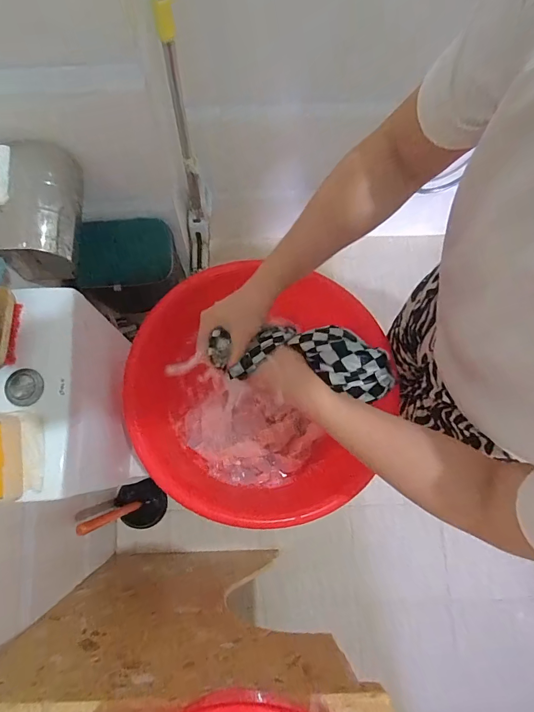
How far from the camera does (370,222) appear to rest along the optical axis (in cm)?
45.3

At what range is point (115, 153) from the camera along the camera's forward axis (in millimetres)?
815

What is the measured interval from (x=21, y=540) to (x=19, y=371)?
66.7 centimetres

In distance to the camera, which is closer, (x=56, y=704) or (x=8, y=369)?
(x=56, y=704)

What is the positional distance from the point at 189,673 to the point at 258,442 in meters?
0.44

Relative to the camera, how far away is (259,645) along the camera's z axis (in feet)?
1.95

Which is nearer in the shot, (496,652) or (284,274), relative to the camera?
(284,274)

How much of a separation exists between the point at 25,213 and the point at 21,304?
0.596 feet

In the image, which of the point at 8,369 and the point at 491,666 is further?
the point at 491,666

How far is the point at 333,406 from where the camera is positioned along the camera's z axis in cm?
42.6

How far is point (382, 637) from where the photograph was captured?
1.25 metres

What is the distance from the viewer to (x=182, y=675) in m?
0.50

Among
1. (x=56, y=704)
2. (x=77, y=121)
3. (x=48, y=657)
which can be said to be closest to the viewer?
(x=56, y=704)

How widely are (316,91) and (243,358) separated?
77.2 cm

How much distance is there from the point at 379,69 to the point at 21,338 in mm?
943

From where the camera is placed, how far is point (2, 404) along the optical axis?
0.56 m

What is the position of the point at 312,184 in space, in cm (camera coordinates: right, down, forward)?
(14.7, -57.5, 135.9)

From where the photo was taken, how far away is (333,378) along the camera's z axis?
0.45 metres

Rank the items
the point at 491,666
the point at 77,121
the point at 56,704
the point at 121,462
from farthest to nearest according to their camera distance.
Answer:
1. the point at 491,666
2. the point at 121,462
3. the point at 77,121
4. the point at 56,704

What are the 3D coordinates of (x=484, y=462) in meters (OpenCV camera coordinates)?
(0.196, 0.099, 0.359)

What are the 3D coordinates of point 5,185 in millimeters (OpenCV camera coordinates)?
(-460, -295, 650)

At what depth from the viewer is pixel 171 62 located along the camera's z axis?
74.5cm

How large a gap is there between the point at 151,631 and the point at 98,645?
0.09m
